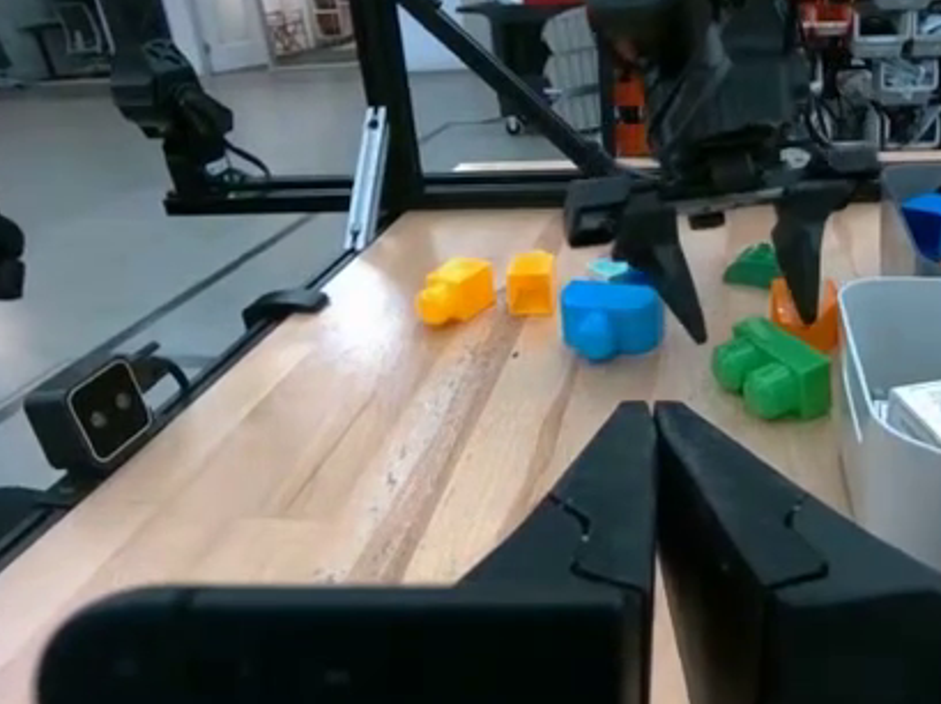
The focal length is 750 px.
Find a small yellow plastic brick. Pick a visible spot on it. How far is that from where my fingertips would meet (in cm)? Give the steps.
Where the fingertips would meet: pixel (647, 429), depth: about 10.9 cm
Small yellow plastic brick: pixel (456, 297), depth: about 52.6 cm
Ahead = object depth - fingertip depth = 52.6 - 10.9 = 41.7 cm
Right of the fingertips: about -9.3 cm
Down from the fingertips: about -2.1 cm
Distance = sqrt(ahead^2 + right^2 + down^2) = sqrt(41.7^2 + (-9.3)^2 + (-2.1)^2) = 42.8 cm
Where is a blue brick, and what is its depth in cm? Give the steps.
Pixel: (608, 309)
Edges: (562, 320), (663, 320)
Size in pixels = 663 - 562 = 101 px
Real size: about 6.4 cm
Depth = focal length * real size / size in pixels = 750 * 6.4 / 101 = 47.5 cm
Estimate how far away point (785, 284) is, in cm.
47.2
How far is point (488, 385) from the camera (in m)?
0.453
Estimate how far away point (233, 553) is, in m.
0.334
